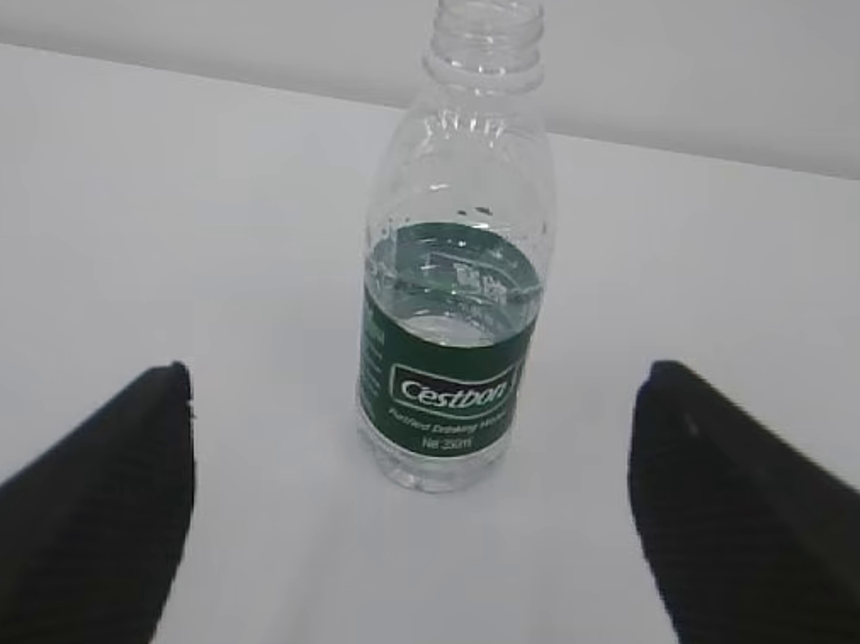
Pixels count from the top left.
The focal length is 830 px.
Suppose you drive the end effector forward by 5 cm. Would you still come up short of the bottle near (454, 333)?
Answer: Yes.
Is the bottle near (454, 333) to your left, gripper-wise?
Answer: No.
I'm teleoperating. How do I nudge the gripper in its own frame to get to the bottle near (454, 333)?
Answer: 1.6 cm right, 6.0 cm down, 11.0 cm forward.
